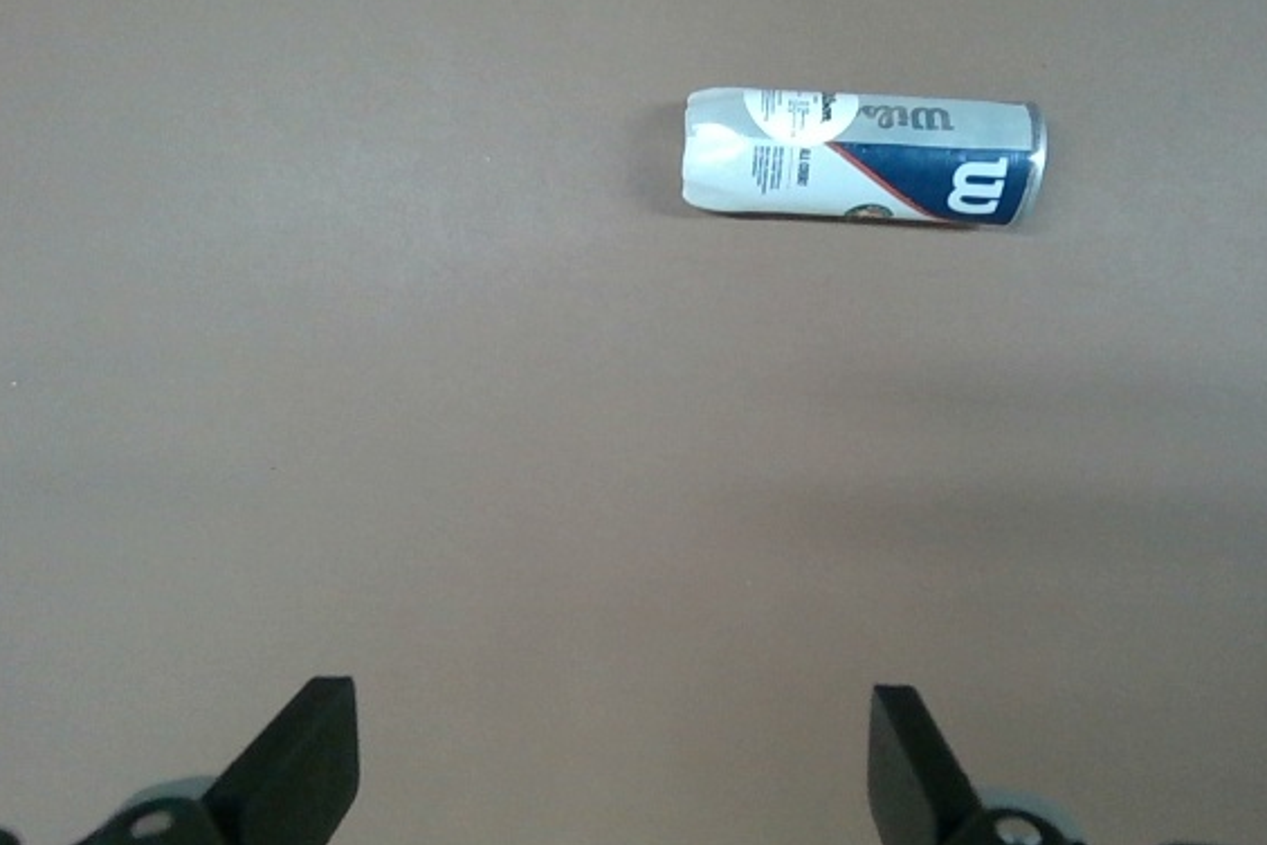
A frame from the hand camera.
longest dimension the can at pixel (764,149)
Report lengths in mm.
211 mm
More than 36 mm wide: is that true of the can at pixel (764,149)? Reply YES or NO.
YES
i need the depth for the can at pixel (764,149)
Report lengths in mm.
517 mm
